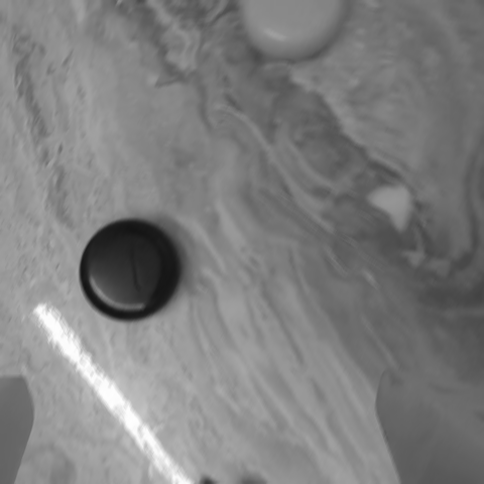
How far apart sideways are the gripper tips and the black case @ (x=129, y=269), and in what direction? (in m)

left: 0.034

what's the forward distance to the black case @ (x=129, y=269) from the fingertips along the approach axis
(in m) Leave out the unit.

0.092

